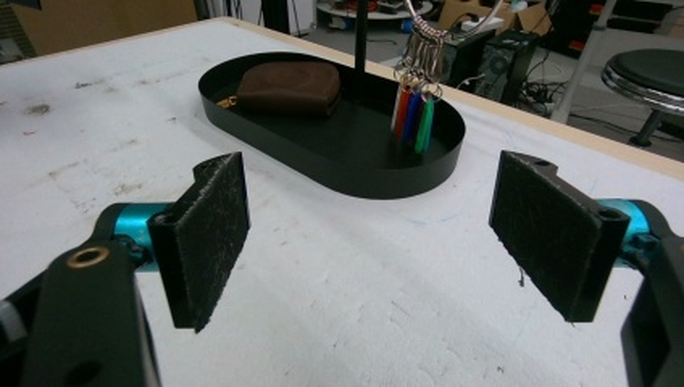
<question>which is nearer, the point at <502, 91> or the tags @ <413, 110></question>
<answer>tags @ <413, 110></answer>
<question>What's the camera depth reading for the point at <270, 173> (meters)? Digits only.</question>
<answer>0.302</answer>
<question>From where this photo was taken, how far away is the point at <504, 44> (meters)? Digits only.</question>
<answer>1.513</answer>
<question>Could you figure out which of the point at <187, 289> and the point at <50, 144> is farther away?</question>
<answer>point at <50, 144></answer>
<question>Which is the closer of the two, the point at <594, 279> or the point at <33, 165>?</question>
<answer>point at <594, 279></answer>
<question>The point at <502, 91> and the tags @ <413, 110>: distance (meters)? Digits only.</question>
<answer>1.513</answer>
